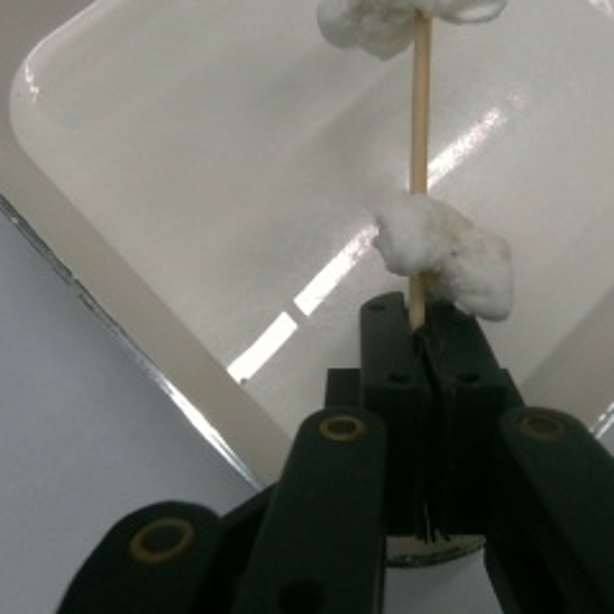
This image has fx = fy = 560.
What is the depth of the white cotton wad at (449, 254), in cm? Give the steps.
True span ≈ 2.4 cm
Edges: (377, 216), (510, 287)
Span in pixels = √((510 - 377)² + (287 - 216)²) = 151 px
Distance from the camera = focal length × true span / span in pixels = 560 × 2.4 / 151 = 8.9 cm
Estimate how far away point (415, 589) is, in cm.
10.7
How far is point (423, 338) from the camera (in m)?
0.091
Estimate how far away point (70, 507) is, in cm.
10.8
